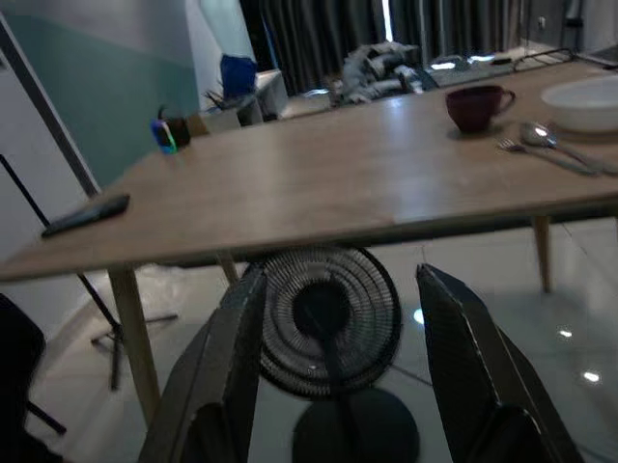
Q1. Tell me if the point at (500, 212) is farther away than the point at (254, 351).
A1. yep

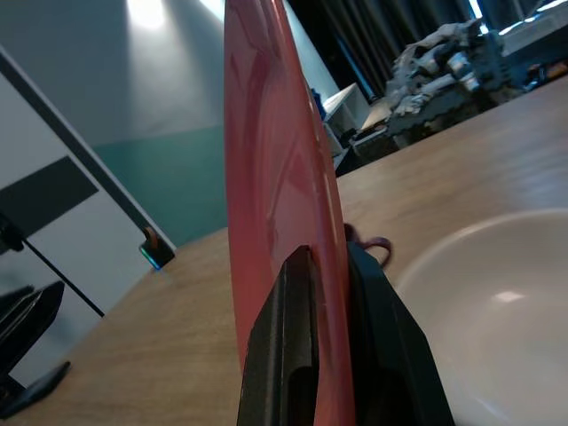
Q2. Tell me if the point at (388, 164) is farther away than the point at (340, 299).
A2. yep

